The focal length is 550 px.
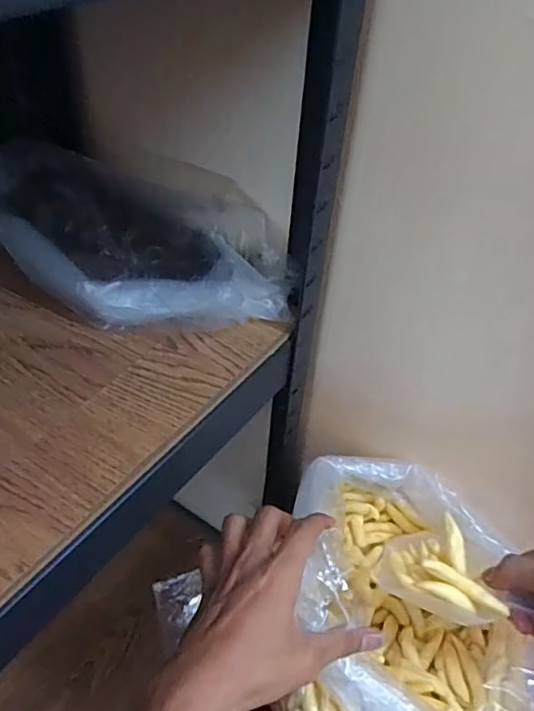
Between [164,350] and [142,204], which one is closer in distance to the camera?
[164,350]

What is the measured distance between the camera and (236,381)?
0.405 meters

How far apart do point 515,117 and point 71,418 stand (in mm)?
333

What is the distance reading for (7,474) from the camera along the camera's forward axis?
1.106 feet

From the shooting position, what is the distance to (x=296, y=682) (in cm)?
32.0

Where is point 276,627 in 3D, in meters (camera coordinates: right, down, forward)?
(0.006, 0.164, 0.325)

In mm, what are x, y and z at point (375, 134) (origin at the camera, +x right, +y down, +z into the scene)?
(72, -148, 385)

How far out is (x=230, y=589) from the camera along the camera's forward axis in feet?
1.142

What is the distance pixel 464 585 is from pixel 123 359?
294mm

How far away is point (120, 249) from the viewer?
0.495 m

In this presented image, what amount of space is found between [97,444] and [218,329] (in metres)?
0.140

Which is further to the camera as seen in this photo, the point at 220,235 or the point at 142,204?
the point at 142,204

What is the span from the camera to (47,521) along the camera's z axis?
31.2 centimetres

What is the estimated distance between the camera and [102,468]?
1.118ft

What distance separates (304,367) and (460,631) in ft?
0.844

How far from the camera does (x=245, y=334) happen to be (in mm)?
445

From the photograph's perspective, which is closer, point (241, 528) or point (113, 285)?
point (241, 528)

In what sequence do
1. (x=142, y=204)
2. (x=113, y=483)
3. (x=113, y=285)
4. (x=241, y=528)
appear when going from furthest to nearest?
(x=142, y=204)
(x=113, y=285)
(x=241, y=528)
(x=113, y=483)

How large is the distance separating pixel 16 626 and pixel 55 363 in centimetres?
19.6

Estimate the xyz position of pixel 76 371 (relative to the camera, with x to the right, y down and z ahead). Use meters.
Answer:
(-0.144, 0.012, 0.413)

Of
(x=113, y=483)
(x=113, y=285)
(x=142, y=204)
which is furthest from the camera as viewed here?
(x=142, y=204)

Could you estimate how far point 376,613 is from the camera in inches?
19.09

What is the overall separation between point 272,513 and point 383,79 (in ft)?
0.980
